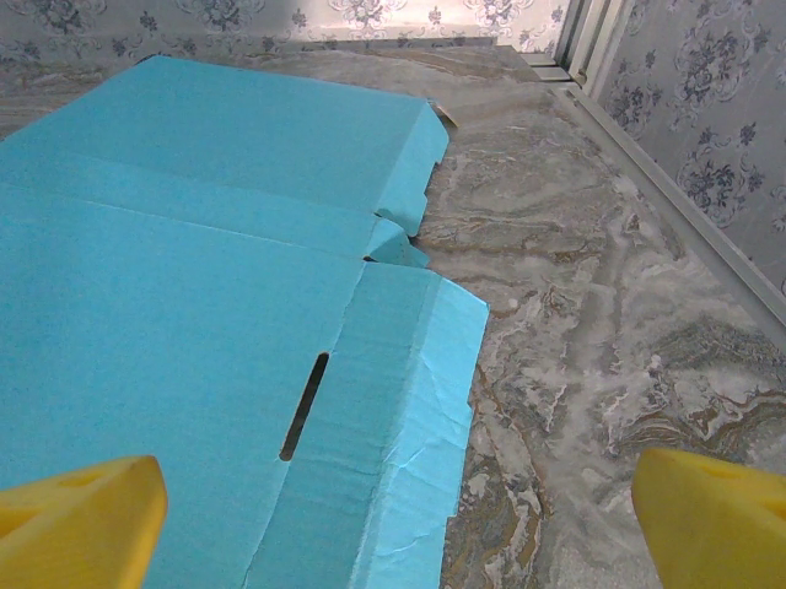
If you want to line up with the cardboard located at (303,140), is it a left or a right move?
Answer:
left
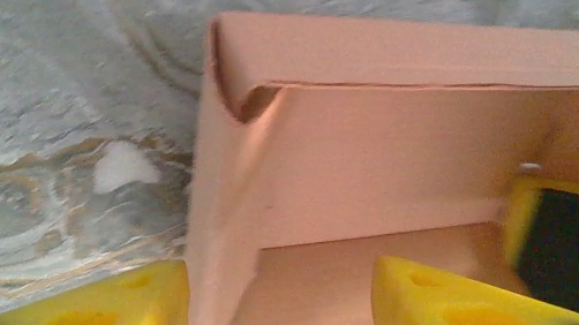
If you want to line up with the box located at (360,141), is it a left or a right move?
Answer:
right
